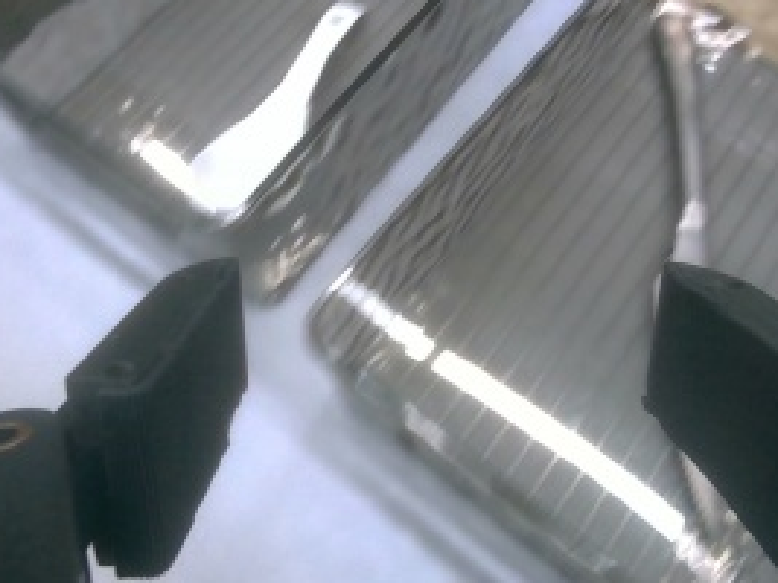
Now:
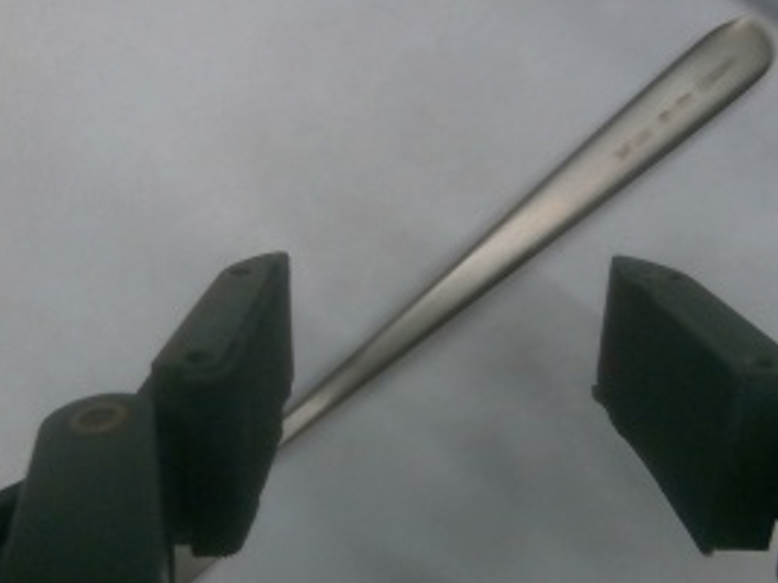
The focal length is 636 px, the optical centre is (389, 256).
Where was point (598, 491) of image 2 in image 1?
out of view
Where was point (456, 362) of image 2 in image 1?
out of view
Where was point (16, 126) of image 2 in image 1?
out of view
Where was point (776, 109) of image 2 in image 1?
out of view
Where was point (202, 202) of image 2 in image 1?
out of view
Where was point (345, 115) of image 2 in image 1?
out of view
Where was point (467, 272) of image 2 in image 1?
out of view
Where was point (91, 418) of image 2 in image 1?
on the gripper
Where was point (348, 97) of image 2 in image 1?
out of view
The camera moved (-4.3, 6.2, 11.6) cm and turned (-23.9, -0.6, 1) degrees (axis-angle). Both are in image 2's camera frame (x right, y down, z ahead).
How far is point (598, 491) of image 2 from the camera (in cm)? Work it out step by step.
Same point in image 1: out of view, so can't triangulate
Estimated depth ≈ 13.0 cm
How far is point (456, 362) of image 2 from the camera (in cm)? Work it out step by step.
Same point in image 1: out of view, so can't triangulate
Estimated depth ≈ 13.1 cm
